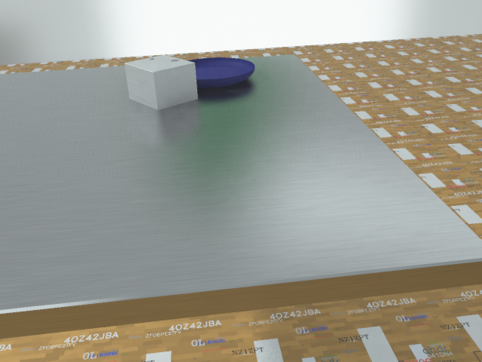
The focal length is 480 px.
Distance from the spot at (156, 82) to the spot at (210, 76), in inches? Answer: 8.0
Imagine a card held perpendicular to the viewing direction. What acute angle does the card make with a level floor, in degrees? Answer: 63
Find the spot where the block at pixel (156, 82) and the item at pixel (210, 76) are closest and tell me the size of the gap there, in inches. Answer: 0.5
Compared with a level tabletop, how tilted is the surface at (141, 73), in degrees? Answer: 89
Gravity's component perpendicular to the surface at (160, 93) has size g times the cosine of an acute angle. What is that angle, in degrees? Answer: 90
